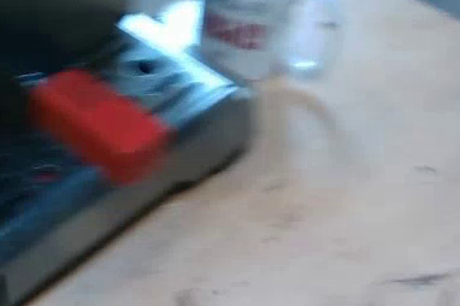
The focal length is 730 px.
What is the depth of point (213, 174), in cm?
51.2
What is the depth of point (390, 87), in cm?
62.4
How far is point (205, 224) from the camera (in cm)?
47.6
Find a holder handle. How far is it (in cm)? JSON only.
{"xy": [100, 124], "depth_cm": 24.7}
